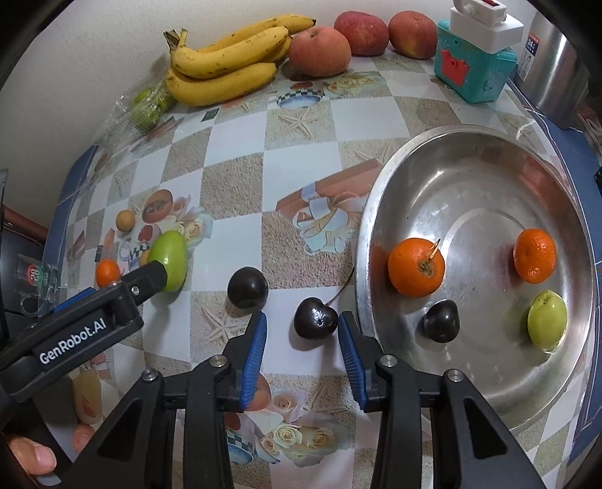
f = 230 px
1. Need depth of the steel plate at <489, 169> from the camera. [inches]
roughly 5.3 inches
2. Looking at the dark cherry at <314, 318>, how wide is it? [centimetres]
roughly 2.6 centimetres
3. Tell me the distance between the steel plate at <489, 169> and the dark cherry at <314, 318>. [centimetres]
roughly 18.9 centimetres
